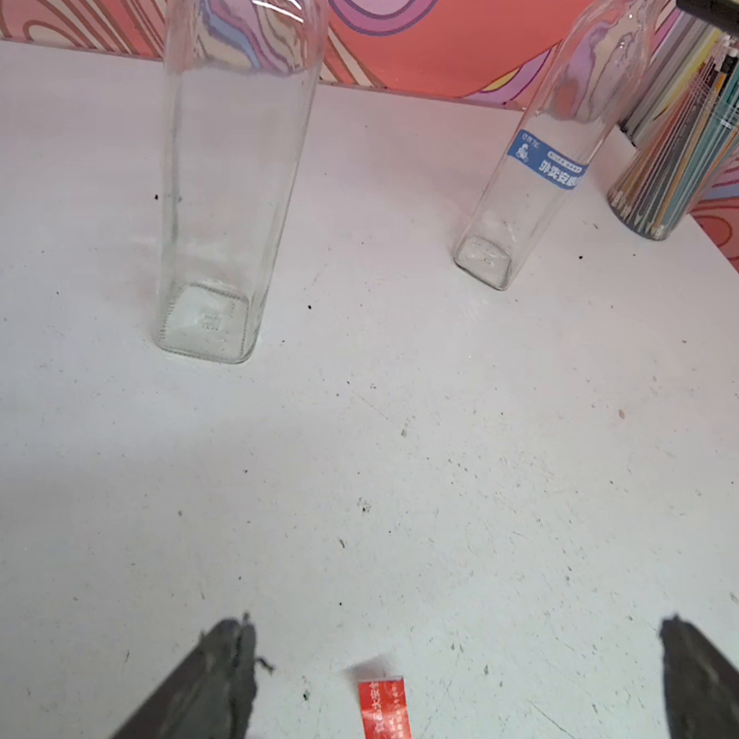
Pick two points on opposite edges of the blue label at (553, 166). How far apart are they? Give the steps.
True span ≈ 5.1 cm
Opposite edges: (513, 141), (578, 181)
Span in pixels = √((578 - 513)² + (181 - 141)²) = 76 px
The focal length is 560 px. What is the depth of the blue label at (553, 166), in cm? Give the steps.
Depth = focal length · true span / span in pixels = 560 · 5.1 / 76 = 37.6 cm
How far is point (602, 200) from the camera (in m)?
0.638
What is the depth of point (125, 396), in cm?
29.2
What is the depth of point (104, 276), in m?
0.328
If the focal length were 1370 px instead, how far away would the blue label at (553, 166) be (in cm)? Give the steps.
Depth = focal length · true span / span in pixels = 1370 · 5.1 / 76 = 91.9 cm
